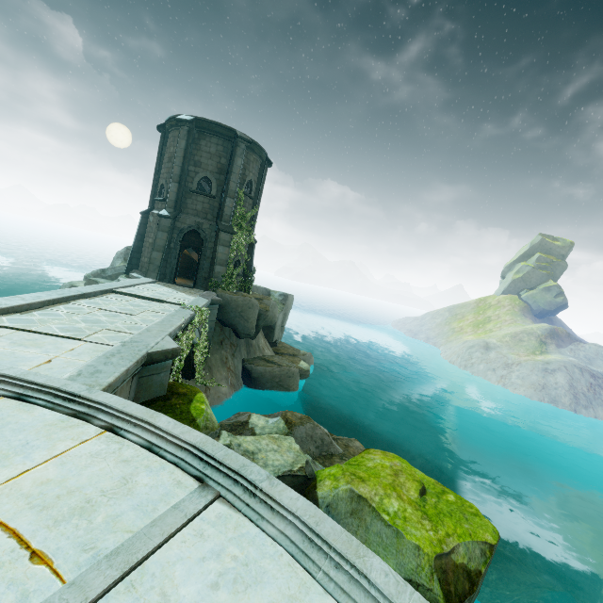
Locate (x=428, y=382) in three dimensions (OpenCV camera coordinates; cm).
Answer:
(1690, 1075, 4022)

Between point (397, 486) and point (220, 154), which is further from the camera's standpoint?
point (220, 154)

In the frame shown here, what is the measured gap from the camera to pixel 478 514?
6887mm

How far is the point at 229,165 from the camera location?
59.9 ft

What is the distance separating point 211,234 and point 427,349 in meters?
48.1

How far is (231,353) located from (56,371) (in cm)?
1337

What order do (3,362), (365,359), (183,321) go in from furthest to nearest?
(365,359), (183,321), (3,362)

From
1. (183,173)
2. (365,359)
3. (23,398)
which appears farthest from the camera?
(365,359)

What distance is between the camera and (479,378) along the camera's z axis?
36625 millimetres

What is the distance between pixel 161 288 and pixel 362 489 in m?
13.0

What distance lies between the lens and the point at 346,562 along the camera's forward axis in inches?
97.7

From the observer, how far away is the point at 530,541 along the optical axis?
832 inches

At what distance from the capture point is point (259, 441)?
7781 mm

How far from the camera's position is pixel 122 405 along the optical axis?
12.9 ft

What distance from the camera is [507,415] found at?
29609 mm

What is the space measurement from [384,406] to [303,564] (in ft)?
122

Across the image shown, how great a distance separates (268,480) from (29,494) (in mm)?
2097

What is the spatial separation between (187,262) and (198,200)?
7.41 meters

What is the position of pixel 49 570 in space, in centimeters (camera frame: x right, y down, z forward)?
(-174, 185, 208)

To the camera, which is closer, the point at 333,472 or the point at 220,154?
the point at 333,472

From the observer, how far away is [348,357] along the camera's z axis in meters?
56.7

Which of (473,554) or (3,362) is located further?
(473,554)

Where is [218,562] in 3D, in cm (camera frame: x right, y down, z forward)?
(-66, 207, 240)
